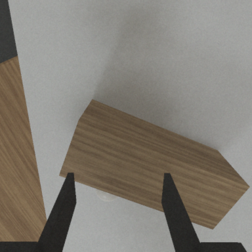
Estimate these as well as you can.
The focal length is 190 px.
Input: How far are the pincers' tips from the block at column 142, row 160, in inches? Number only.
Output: 1.4
